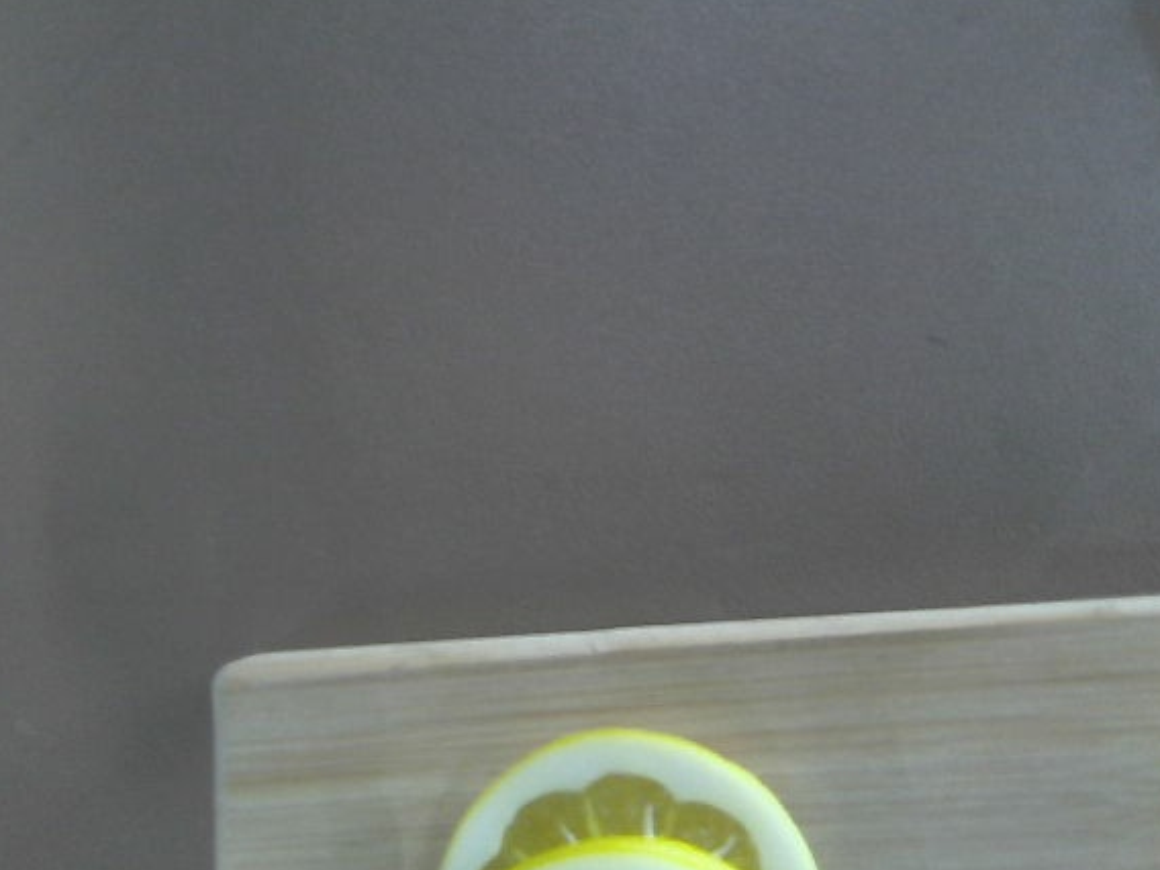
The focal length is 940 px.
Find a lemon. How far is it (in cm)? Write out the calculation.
Pixel: (595, 785)
Edges: (466, 815), (787, 815)
Size in the image = 787 - 466 = 321 px
True size ~ 4.8 cm
Depth = focal length * true size / size in the image = 940 * 4.8 / 321 = 14.1 cm
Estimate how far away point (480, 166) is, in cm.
18.6
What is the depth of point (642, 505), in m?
0.17
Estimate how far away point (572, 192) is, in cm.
18.4
